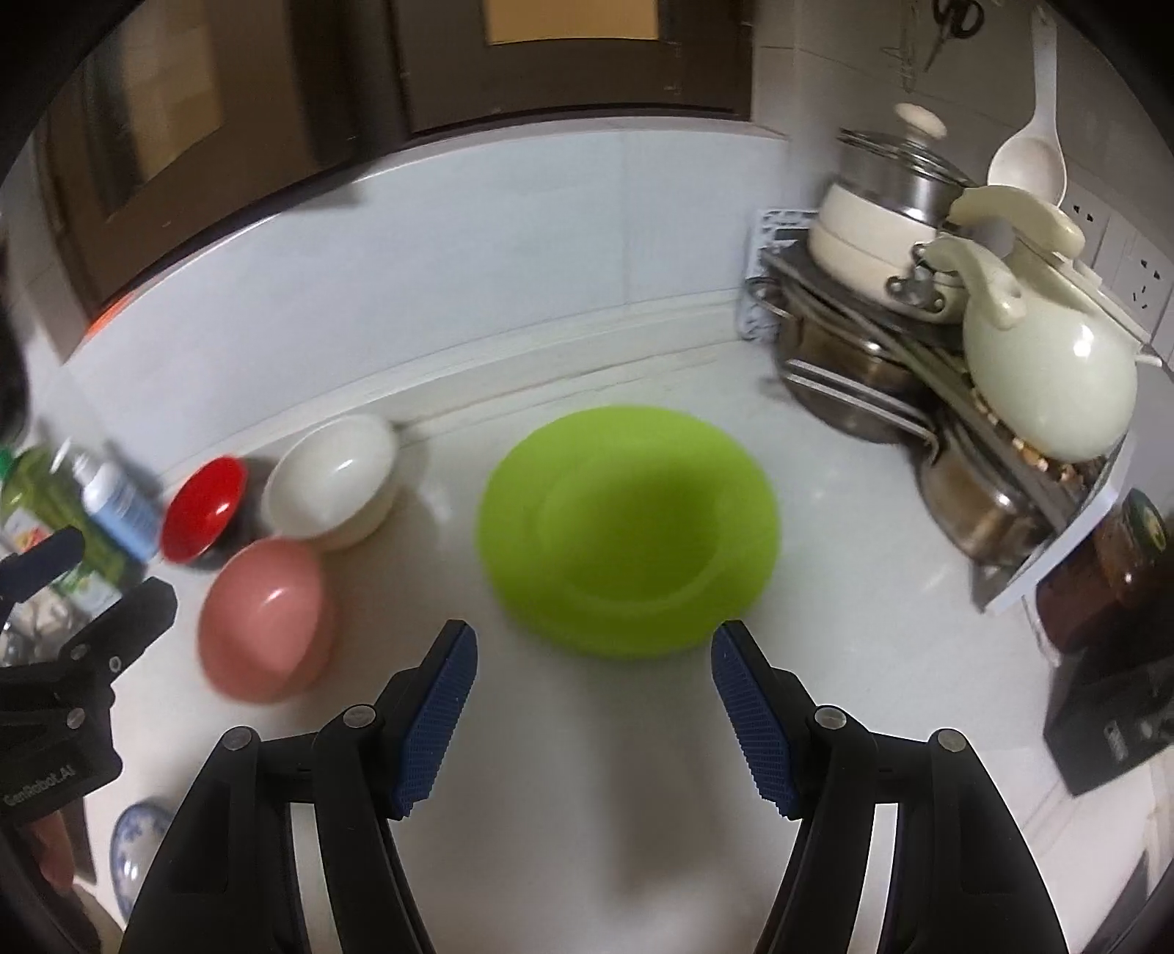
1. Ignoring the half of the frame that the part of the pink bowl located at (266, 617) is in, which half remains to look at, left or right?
right
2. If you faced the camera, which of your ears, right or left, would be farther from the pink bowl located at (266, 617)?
left
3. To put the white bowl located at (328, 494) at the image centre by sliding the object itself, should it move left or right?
right
